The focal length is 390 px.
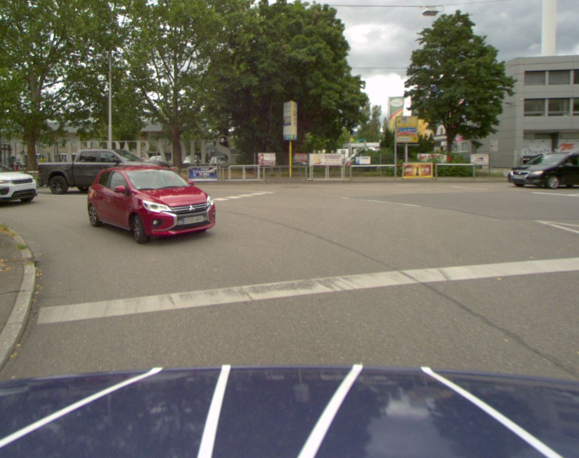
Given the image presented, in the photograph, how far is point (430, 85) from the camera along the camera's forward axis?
29.0m

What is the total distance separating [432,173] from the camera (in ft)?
91.6

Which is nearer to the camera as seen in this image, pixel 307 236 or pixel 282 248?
pixel 282 248

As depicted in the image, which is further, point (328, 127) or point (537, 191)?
point (328, 127)

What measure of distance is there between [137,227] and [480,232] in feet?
23.5

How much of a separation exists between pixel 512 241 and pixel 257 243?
4.83 m

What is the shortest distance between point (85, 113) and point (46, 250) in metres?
29.1

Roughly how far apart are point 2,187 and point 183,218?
331 inches

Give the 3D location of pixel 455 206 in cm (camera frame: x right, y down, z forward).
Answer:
(505, -79, 1331)

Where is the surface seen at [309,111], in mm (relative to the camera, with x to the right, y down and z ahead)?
(1256, -8579, 28161)

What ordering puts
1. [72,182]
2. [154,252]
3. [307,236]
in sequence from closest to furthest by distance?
[154,252]
[307,236]
[72,182]

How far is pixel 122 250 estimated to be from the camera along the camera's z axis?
294 inches

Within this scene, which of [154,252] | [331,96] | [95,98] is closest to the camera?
[154,252]

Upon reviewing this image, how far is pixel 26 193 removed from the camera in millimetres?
12183

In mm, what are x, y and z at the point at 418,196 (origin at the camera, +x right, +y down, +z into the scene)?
(4755, -1350, 15996)

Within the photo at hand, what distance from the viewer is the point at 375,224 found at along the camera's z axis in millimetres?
10001

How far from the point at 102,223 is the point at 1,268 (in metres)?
2.76

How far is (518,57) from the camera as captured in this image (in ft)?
152

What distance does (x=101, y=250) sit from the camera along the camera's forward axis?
24.3ft

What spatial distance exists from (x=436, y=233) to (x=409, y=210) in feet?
11.4

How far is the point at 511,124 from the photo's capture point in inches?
1917

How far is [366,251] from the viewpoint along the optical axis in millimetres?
7238

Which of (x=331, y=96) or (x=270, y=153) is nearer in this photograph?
(x=331, y=96)
